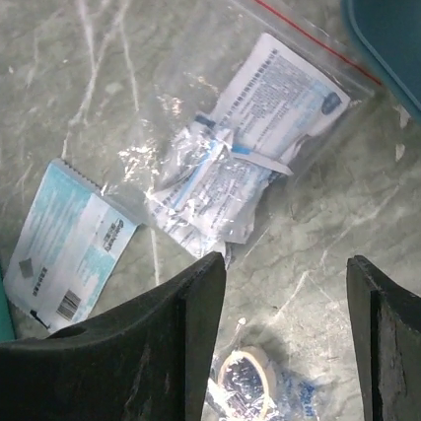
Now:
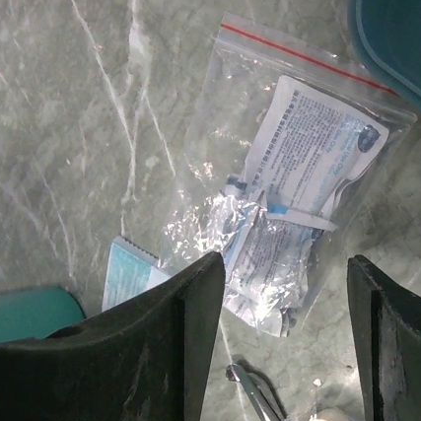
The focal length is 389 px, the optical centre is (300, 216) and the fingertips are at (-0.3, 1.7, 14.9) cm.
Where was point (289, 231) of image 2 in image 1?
[249, 171]
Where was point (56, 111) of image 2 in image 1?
[7, 14]
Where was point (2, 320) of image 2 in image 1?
out of view
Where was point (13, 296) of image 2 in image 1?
out of view
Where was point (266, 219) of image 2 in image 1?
[229, 157]
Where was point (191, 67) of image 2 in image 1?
[177, 5]
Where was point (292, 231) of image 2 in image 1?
[252, 170]
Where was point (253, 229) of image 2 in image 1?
[214, 164]
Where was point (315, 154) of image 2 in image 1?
[284, 107]
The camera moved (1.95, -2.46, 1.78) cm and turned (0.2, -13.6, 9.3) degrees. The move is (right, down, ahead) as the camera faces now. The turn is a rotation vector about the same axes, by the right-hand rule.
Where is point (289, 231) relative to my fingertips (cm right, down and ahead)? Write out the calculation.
Match in image 1: (249, 171)
Lens distortion: small
Corrected for the turn = (249, 171) rotated by (-0.2, 13.6, -9.3) degrees = (335, 174)
Disparity in y = 174 - 231 = -57 px
Pixels from centre = 174 - 216 = -42 px
Depth = (focal length * move down - pixels from centre * move ahead) / disparity = (389 * (-2.46) - (-42) * 1.78) / (-57) = (-956.94 - (-74.76)) / (-57) = -882.18 / (-57) = 15.5 cm
Right of the camera = (x - centre x) * depth / focal length = (289 - 300) * 15.5 / 389 = -0.4 cm
Down from the camera = (y - centre y) * depth / focal length = (231 - 216) * 15.5 / 389 = 0.6 cm
Offset = (right, down, depth) - fingertips = (-0.4, 0.6, 15.5) - (-0.3, 1.7, 14.9) = (-0.1, -1.1, 0.6) cm
Would the fingertips close on that exact spot? maybe
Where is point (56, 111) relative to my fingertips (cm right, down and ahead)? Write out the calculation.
Match in image 1: (7, 14)
Lens distortion: small
Corrected for the turn = (7, 14) rotated by (-0.2, 13.6, -9.3) degrees = (109, 79)
Disparity in x = 109 - 56 = 53 px
Pixels from centre = 109 - 300 = -191 px
Depth = (focal length * move right - pixels from centre * move ahead) / disparity = (389 * 1.95 - (-191) * 1.78) / 53 = (758.55 - (-339.98)) / 53 = 1098.53 / 53 = 20.7 cm
Right of the camera ~ -13.1 cm
Down from the camera ~ -5.6 cm
Offset = (right, down, depth) - fingertips = (-13.1, -5.6, 20.7) - (-0.3, 1.7, 14.9) = (-12.8, -7.3, 5.8) cm
Would the fingertips close on that exact spot? no
